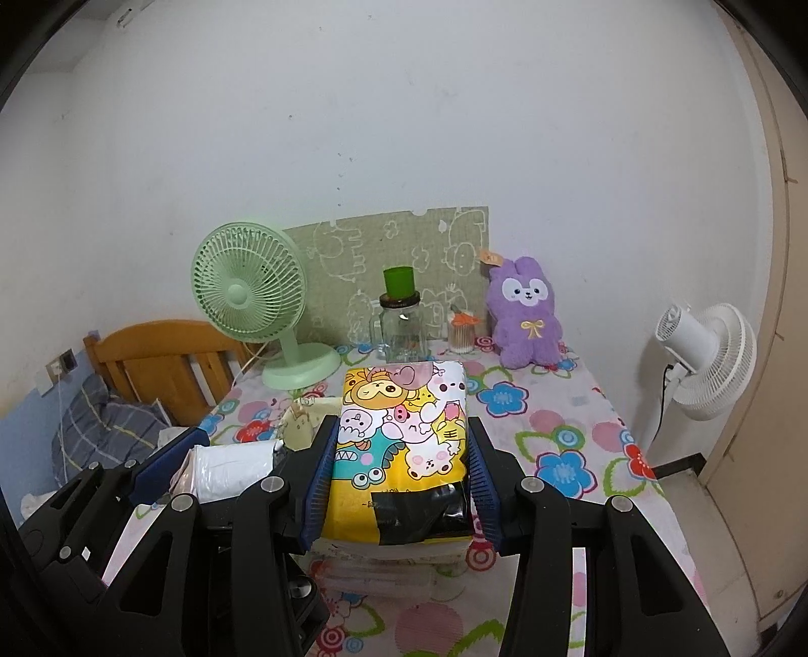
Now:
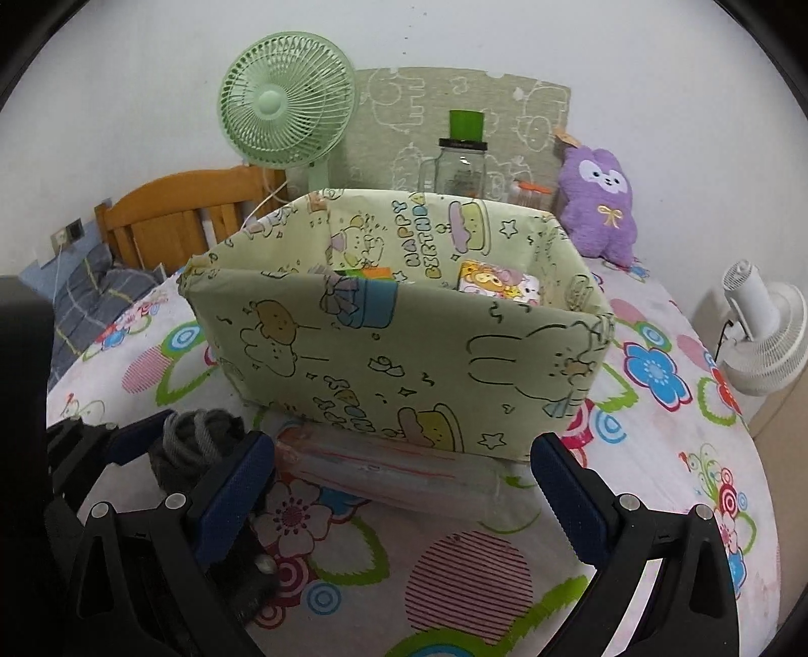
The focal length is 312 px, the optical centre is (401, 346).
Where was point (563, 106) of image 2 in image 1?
[483, 226]
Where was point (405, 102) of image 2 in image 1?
[347, 253]
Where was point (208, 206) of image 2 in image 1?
[194, 353]
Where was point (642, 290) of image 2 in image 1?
[567, 388]
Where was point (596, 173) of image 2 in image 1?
[517, 290]
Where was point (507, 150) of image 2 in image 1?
[440, 280]
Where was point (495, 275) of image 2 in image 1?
hidden
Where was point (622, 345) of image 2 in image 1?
[536, 458]
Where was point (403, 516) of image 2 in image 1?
[388, 599]
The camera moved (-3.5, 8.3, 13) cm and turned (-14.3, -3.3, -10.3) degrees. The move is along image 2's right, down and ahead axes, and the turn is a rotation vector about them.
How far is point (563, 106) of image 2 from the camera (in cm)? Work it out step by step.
Match in image 1: (483, 226)
Lens distortion: too large to triangulate
Depth by eye ≈ 37.2 cm
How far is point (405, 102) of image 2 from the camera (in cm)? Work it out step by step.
Match in image 1: (347, 253)
Lens distortion: too large to triangulate
Depth by eye ≈ 44.2 cm
